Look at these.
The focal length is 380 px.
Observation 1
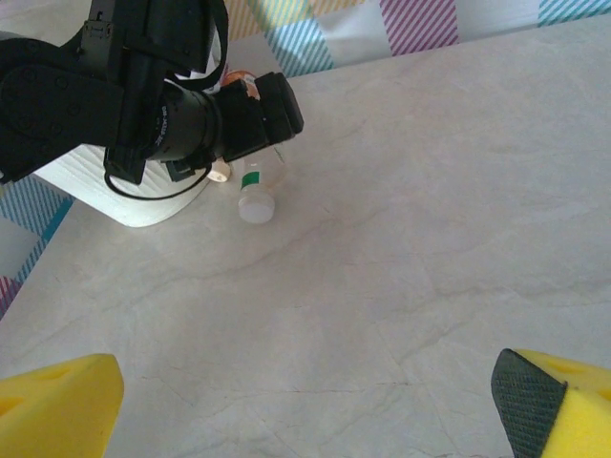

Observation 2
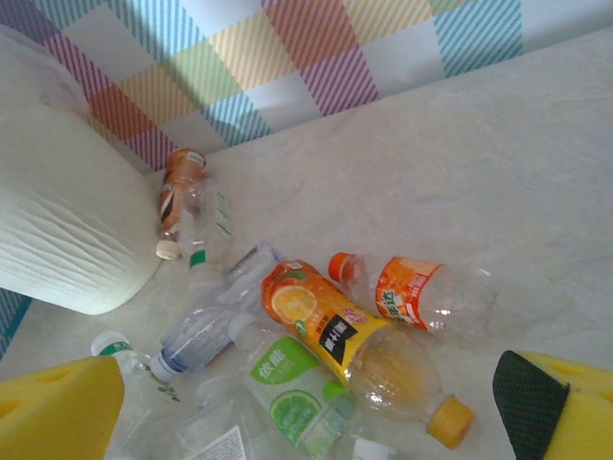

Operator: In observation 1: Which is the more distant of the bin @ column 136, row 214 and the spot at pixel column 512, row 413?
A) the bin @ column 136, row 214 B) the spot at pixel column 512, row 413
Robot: A
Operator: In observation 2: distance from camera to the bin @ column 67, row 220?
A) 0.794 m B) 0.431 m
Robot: B
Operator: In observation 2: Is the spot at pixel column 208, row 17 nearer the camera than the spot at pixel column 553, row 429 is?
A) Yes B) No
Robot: B
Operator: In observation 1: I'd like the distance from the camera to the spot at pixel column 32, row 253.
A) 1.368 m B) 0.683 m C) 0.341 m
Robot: B
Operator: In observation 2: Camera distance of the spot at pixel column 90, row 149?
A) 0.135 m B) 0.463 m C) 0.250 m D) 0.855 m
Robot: B
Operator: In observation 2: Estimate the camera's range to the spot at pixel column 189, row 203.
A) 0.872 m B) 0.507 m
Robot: B
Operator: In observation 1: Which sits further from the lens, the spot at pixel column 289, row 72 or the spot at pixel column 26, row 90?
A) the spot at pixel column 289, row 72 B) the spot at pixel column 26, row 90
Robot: A
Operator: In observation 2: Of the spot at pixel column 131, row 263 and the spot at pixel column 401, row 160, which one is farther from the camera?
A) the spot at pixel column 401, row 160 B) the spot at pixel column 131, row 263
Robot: B
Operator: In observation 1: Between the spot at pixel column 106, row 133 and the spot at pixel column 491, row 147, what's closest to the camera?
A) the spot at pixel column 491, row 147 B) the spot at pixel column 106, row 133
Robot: B
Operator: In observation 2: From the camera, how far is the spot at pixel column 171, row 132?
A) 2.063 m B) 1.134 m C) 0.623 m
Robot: C
